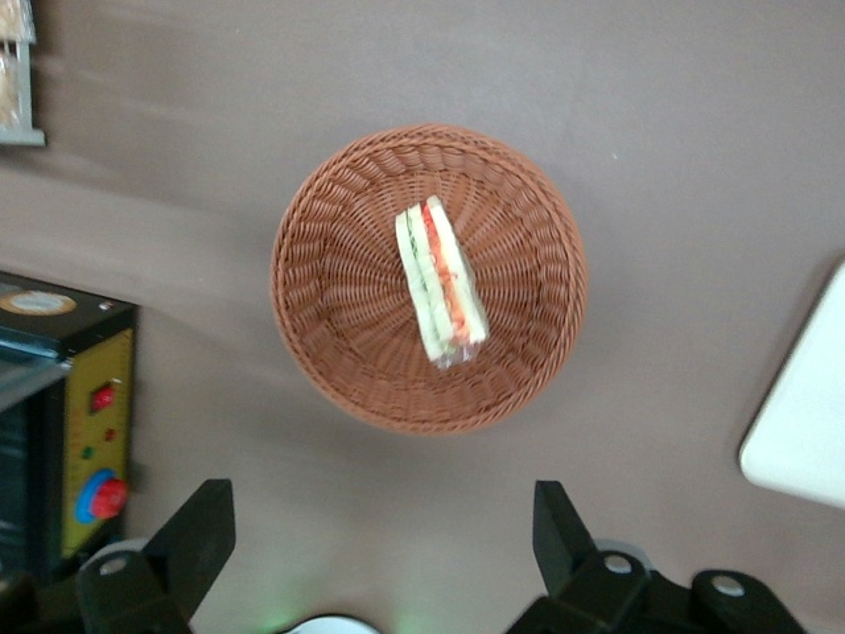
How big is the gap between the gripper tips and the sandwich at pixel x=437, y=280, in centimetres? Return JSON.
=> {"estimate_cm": 28.2}
